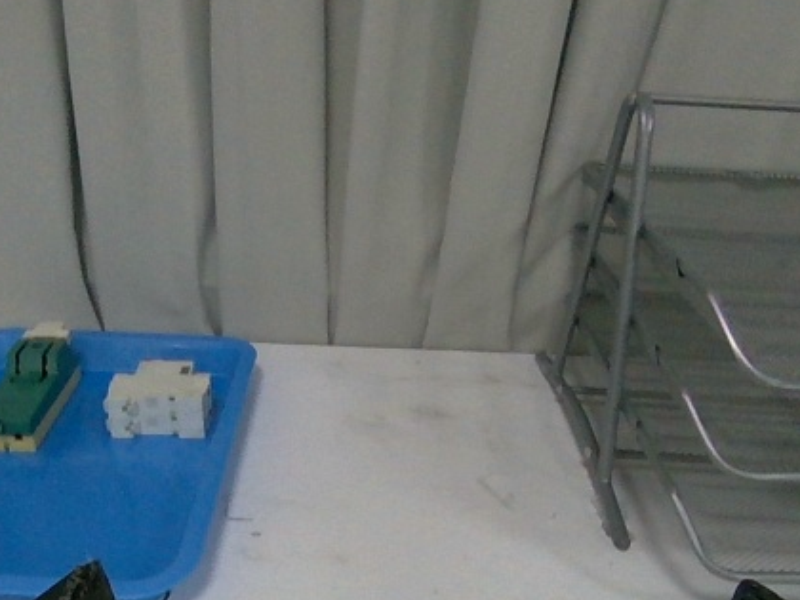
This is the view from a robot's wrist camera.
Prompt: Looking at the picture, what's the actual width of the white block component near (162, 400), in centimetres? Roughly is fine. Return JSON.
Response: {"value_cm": 8}

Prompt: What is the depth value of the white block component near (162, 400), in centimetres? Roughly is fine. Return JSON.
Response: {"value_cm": 57}

